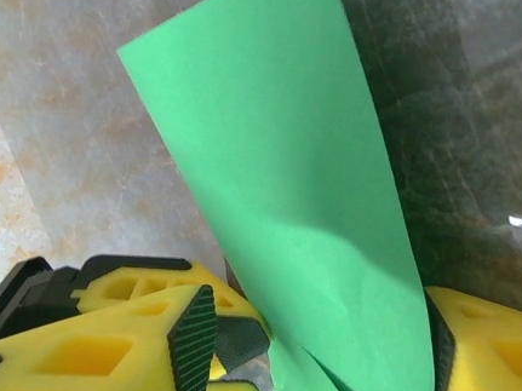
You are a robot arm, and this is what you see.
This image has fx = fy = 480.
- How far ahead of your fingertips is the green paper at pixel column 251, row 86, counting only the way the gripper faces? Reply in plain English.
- To be level with the green paper at pixel column 251, row 86, the gripper must still advance 1.8 cm.
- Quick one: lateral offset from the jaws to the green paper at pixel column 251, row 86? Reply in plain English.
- To line the gripper up with the green paper at pixel column 251, row 86, it needs to move 1.2 cm to the left.
